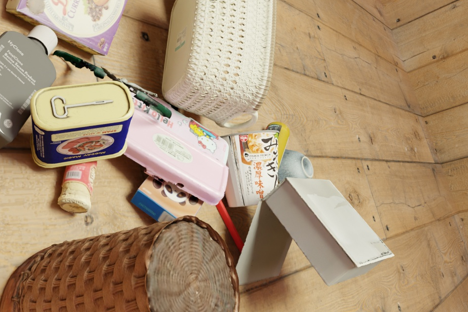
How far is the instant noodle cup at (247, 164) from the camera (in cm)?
79.7
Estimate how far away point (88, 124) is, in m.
0.493
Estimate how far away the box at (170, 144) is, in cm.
67.3
